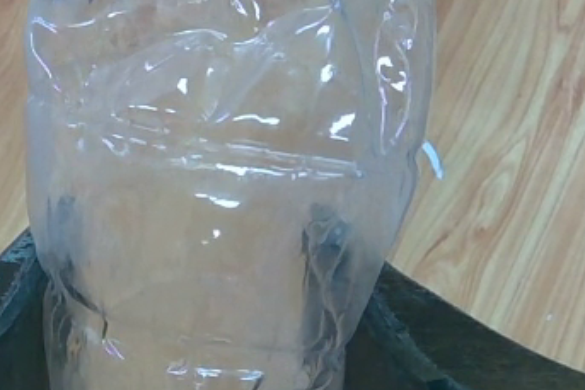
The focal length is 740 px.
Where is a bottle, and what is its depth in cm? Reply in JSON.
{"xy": [229, 24], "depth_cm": 8.9}
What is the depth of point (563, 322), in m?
0.288
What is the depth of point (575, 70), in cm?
30.2
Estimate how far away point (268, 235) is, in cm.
8.8
